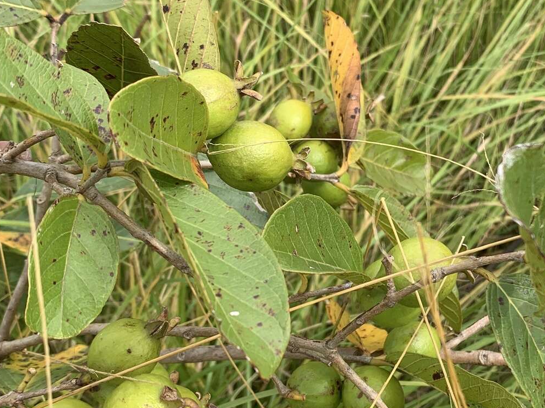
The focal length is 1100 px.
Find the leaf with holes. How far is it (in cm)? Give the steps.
Pixel: (72, 268)
Opposite edges: (56, 339), (86, 202)
Span in pixels = √((86 - 56)² + (339 - 202)²) = 140 px
True span ≈ 5.5 cm
Distance = focal length × true span / span in pixels = 1100 × 5.5 / 140 = 43.2 cm
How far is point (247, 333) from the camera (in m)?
0.378
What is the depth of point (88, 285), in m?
0.429
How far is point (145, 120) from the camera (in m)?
0.384
